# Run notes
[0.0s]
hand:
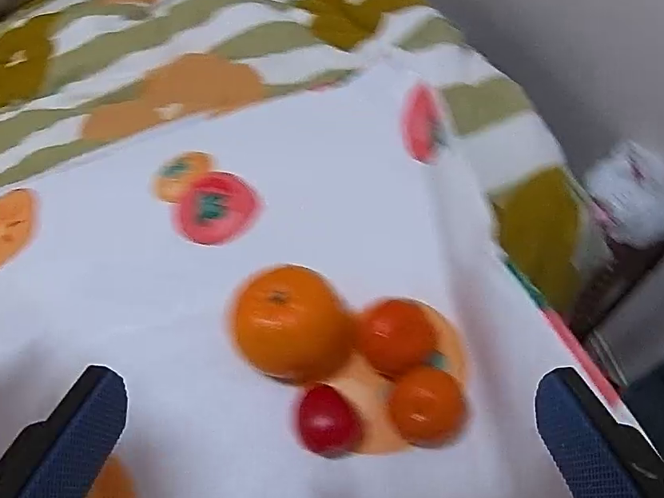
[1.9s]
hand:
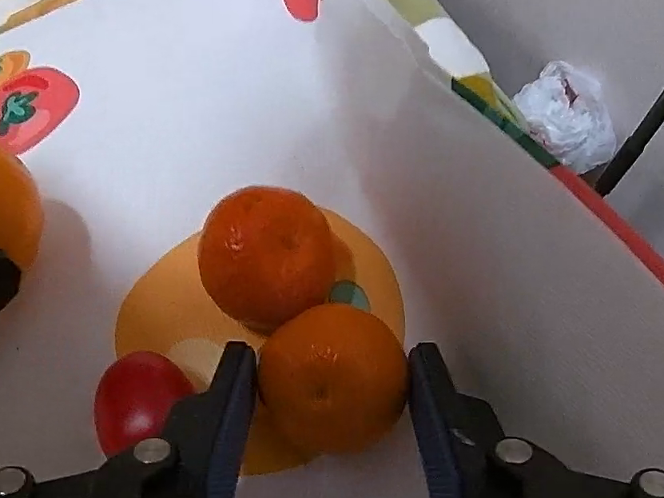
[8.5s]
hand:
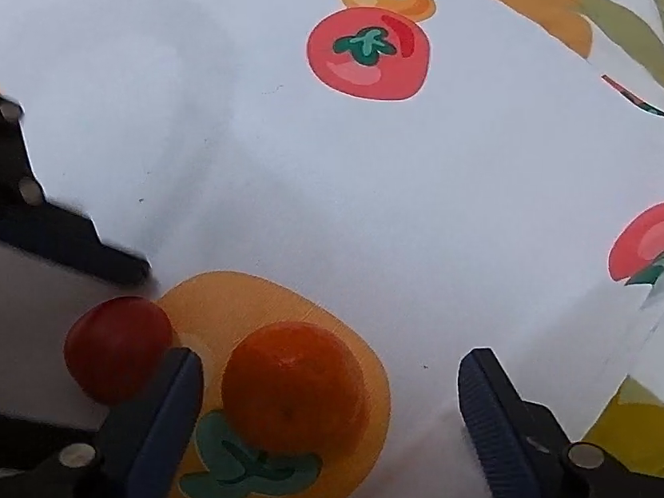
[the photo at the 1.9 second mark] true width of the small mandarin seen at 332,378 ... 3.5 centimeters.
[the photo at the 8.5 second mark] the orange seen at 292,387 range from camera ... 12.0 centimeters.
